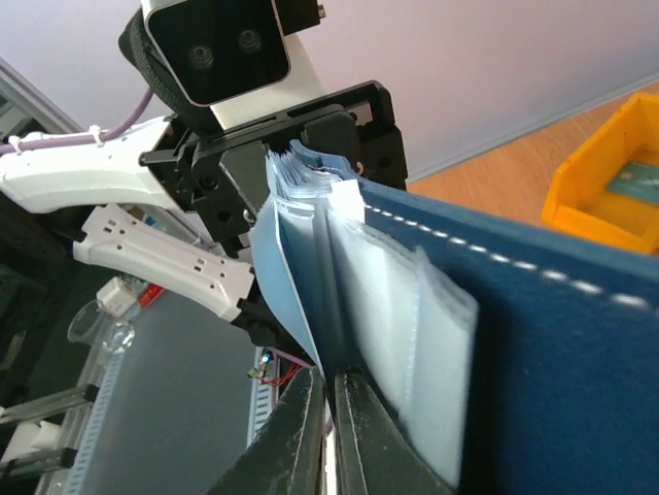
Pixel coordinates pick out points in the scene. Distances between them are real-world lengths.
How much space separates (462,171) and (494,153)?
0.186ft

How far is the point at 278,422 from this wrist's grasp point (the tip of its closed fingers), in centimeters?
3.0

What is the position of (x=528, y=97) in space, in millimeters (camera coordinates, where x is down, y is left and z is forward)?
(-239, -329, 654)

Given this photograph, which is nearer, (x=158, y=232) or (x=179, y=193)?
(x=179, y=193)

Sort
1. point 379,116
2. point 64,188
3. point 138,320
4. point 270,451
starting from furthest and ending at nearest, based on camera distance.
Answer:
point 138,320
point 64,188
point 379,116
point 270,451

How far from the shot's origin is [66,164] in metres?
0.331

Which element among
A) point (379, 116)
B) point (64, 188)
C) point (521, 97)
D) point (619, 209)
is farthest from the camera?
point (521, 97)

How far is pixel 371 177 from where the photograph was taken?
0.207 m

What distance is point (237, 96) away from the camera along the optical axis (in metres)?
0.174

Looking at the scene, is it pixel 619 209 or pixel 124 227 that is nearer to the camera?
pixel 124 227

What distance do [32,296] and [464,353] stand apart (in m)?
3.754

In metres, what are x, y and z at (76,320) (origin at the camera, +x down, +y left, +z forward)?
(0.148, 0.491, 0.788)

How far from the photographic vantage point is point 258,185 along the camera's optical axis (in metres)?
0.157

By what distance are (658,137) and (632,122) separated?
4.0 cm

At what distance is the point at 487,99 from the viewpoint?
65.6 centimetres

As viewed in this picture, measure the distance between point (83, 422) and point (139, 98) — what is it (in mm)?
596

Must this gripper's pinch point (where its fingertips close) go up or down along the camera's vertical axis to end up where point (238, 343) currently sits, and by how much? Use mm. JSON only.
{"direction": "down", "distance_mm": 130}

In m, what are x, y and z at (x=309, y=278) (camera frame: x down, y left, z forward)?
(0.008, 0.004, 0.093)

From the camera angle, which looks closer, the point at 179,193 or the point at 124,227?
the point at 179,193

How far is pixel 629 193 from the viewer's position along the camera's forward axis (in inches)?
19.22

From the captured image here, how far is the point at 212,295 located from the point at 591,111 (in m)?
0.598

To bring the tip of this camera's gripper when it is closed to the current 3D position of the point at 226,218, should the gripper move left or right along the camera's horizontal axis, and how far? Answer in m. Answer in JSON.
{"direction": "left", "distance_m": 0.051}

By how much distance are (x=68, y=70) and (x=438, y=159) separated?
619mm

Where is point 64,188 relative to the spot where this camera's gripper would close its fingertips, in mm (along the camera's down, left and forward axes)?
(-83, 229, 254)

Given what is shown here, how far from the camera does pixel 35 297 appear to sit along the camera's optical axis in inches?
119.98

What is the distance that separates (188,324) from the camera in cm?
76.6

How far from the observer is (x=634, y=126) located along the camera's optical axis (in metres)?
0.490
